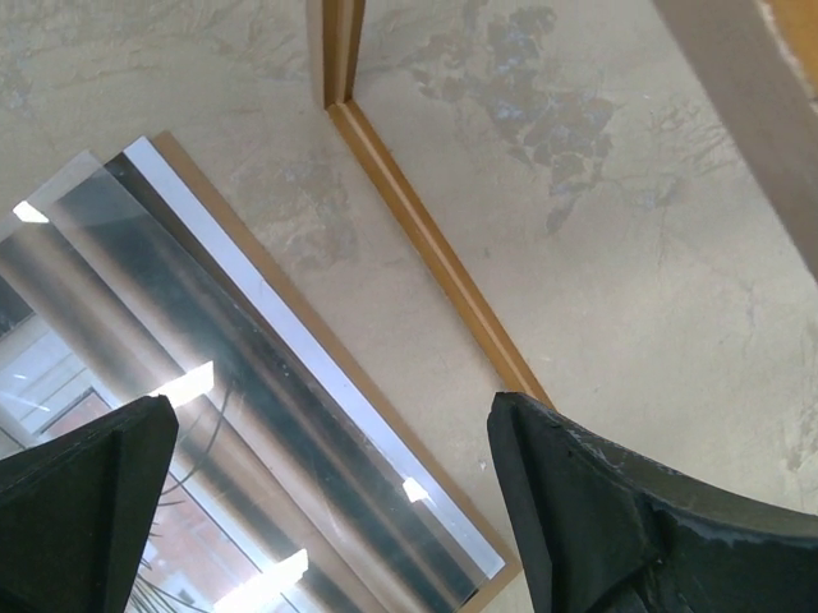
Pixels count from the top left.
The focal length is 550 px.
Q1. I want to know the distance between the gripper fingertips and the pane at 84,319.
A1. 26.5 cm

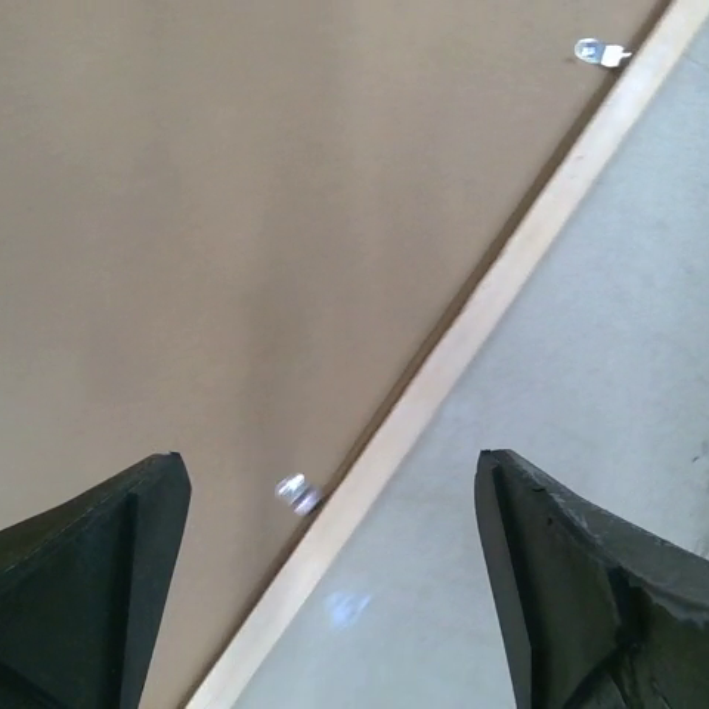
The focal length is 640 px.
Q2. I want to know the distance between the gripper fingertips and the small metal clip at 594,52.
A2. 19.5 cm

